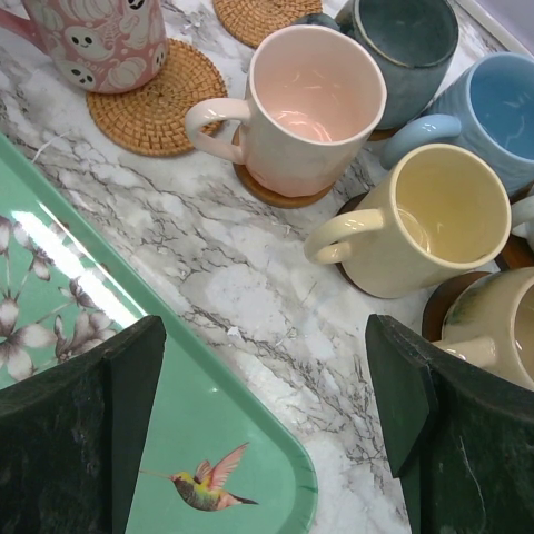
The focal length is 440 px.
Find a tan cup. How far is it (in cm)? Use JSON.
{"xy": [432, 223], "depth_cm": 33.2}
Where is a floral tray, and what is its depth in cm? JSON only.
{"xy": [29, 288], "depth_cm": 29.0}
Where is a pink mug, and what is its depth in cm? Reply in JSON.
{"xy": [106, 45], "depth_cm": 28.7}
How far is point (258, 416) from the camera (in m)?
0.298
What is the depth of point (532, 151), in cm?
32.7
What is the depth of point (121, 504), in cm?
10.7
